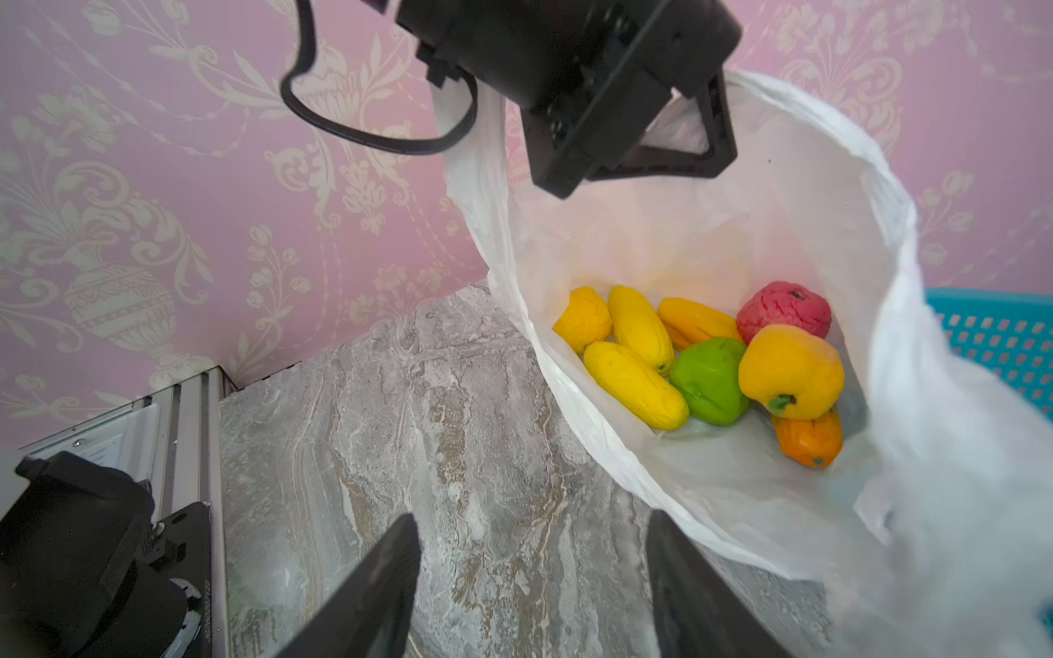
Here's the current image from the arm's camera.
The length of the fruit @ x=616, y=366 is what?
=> 0.115 metres
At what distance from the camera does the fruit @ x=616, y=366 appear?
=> 0.371 metres
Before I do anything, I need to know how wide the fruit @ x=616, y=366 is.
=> 0.044 metres
